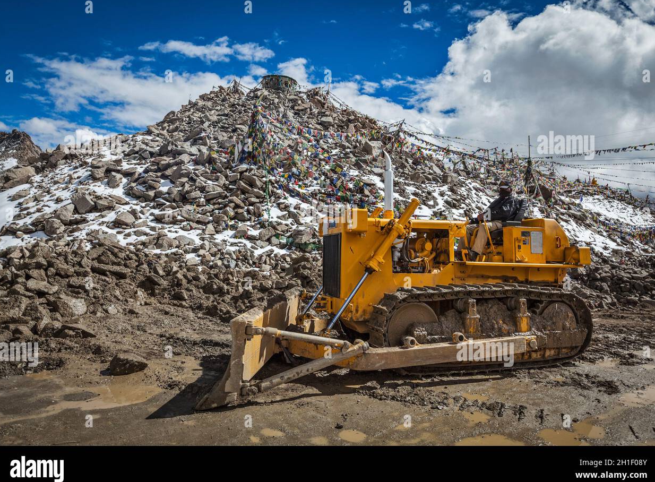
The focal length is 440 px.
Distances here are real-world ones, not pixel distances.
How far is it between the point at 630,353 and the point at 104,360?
878cm

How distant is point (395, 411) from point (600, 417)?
7.24ft

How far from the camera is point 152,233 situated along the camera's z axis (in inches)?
556

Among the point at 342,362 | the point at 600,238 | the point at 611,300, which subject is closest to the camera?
the point at 342,362

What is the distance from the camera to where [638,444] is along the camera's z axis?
4.10 metres

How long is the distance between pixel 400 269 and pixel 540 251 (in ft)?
8.17

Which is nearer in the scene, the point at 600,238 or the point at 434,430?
the point at 434,430

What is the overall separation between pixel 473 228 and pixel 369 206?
10831mm

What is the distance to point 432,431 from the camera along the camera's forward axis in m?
4.37

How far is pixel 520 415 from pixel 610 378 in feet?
7.62

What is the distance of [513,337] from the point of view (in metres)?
6.37

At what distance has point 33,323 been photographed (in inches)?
312

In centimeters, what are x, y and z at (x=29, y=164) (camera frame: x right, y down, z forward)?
(-1505, -389, 2210)

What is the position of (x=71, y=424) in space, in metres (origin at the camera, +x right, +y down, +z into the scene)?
(-2.61, 1.88, 4.47)

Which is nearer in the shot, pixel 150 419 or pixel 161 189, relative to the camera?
pixel 150 419

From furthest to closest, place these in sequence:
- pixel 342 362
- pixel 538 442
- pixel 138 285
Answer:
pixel 138 285 → pixel 342 362 → pixel 538 442

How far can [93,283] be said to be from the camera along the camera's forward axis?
1030cm

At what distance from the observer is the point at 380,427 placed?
4.45m

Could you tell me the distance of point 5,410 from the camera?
16.0 ft

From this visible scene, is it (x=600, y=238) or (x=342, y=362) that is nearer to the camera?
(x=342, y=362)

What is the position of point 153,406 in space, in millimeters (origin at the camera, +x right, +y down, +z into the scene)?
(-1987, 1883, 4985)

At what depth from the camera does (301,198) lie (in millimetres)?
18058

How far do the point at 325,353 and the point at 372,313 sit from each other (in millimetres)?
1072
